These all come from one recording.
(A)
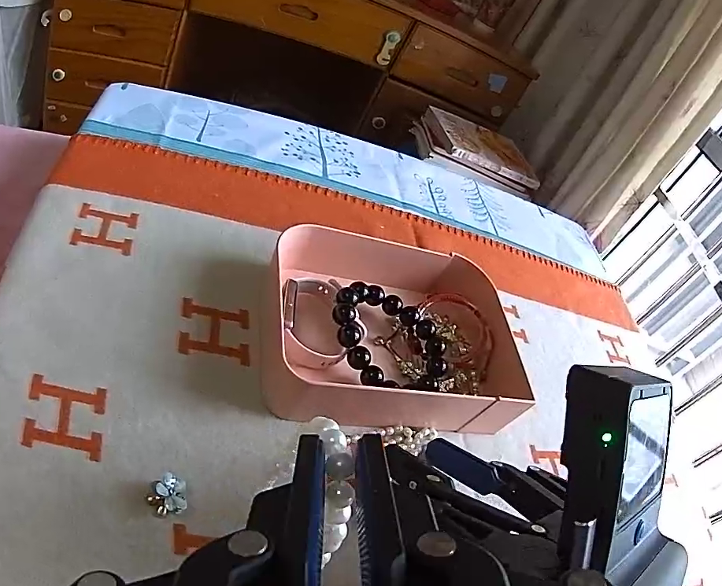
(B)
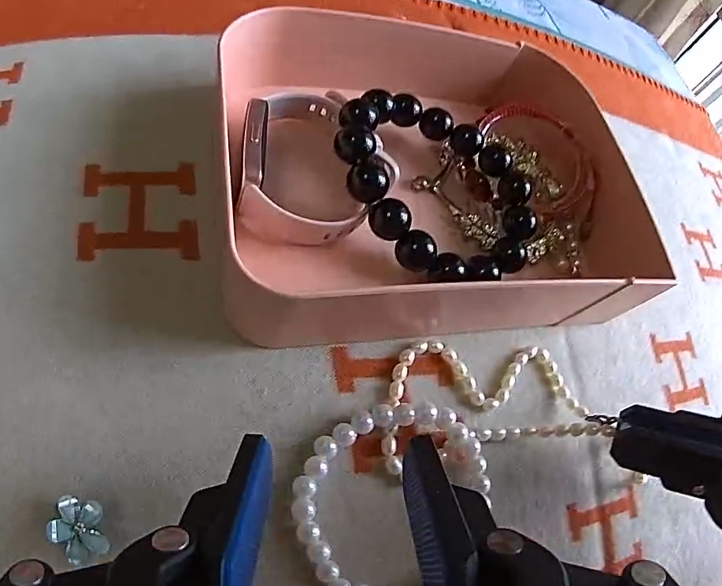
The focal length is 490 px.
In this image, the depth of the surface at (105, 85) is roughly 18.4 centimetres.
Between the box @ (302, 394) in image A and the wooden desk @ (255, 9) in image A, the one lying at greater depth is the wooden desk.
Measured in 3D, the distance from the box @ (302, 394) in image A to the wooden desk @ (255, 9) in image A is 99.0 centimetres.
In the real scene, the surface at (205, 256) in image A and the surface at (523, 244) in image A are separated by 37.8 centimetres, point to point.
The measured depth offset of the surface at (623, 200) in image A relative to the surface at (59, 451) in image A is 60.8 centimetres.
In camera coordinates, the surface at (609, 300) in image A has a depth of 57.1 centimetres.
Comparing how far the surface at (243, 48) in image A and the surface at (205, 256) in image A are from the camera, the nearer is the surface at (205, 256) in image A.
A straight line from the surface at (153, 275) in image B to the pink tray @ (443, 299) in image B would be 9.9 centimetres long.
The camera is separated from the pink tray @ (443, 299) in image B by 14.5 centimetres.
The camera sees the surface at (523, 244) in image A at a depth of 55.7 centimetres.
